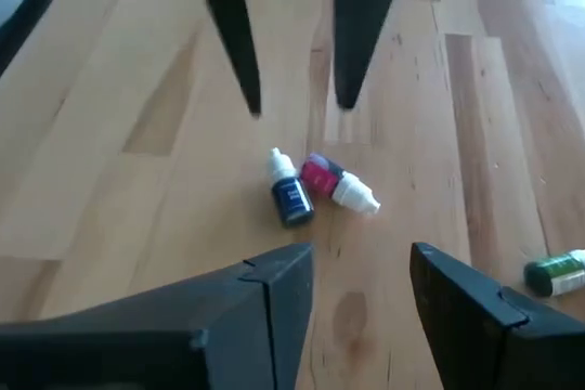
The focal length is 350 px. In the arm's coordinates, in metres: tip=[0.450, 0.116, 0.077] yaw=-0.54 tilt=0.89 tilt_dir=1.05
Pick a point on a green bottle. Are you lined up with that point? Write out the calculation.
Green bottle: pixel (568, 270)
Going straight down, the gripper lands at: (356, 311)
Gap right in the image ≈ 0.104 m
Gap up in the image ≈ 0.016 m
Image right, in the arm's axes = (cos(yaw), sin(yaw)) = (cos(-0.54), sin(-0.54)) = (0.858, -0.514)
Image up, in the arm's axes = (-sin(yaw), cos(yaw)) = (0.514, 0.858)
Move = gap right * image right + gap up * image up = 0.104 * (0.858, -0.514) + 0.016 * (0.514, 0.858) = (0.097, -0.040) m
Goal = tip + move = (0.450, 0.116) + (0.097, -0.040) = (0.547, 0.076) m
Distance to move = sqrt(0.097^2 + (-0.040)^2) = 0.105 m
Lined up (within 0.02 m)? 0.105 >= 0.02, so no
